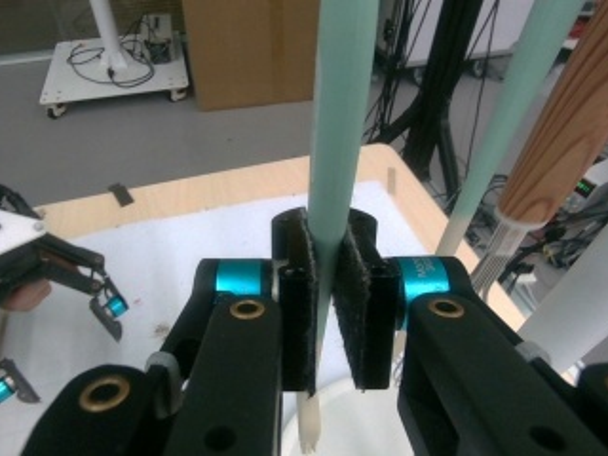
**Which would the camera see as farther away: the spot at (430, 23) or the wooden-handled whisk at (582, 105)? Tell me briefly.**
The spot at (430, 23) is the more distant one.

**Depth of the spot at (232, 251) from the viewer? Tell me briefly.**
Roughly 20.7 inches from the viewpoint.

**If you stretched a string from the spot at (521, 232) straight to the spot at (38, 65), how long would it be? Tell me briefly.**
I'd say 104.9 inches.

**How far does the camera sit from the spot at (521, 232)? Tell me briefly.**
The spot at (521, 232) sits about 6.4 inches away.

